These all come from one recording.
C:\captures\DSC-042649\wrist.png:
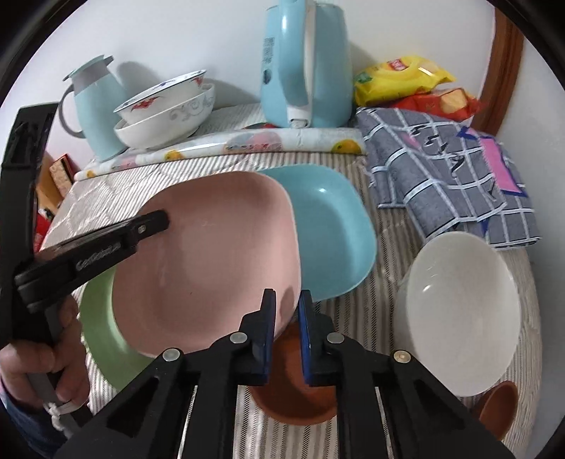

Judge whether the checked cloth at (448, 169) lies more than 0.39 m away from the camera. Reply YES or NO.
NO.
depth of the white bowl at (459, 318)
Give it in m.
0.149
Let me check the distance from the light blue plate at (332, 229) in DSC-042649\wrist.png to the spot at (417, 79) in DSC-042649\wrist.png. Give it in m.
0.285
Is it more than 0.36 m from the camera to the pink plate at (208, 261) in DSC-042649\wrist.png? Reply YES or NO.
NO.
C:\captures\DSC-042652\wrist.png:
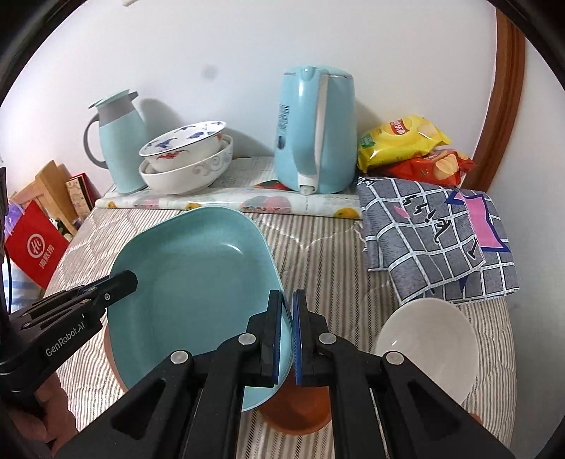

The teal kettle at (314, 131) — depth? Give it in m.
0.226
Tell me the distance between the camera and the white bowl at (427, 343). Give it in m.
0.184
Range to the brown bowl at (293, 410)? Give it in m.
0.163
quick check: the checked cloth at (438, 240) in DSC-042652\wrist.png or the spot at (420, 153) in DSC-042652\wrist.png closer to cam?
checked cloth at (438, 240) in DSC-042652\wrist.png
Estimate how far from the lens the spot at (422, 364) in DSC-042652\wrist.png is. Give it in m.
0.181
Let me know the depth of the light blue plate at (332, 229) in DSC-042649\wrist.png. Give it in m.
0.197
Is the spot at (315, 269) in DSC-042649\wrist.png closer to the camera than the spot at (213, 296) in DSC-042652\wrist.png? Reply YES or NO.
NO.
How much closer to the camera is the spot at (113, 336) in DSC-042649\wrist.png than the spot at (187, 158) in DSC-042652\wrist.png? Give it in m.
0.155
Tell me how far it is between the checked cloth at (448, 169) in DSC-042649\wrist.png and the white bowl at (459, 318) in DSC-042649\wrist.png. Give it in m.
0.164
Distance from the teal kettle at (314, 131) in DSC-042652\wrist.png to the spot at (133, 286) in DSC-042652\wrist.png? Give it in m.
0.240
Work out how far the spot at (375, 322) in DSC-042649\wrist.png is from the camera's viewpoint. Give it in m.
0.159
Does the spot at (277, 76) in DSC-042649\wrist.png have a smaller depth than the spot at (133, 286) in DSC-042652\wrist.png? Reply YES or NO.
NO.
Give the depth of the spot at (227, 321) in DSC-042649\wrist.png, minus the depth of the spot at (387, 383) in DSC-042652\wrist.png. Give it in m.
0.092
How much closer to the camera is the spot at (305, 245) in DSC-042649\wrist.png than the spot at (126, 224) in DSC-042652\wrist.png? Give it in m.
0.154
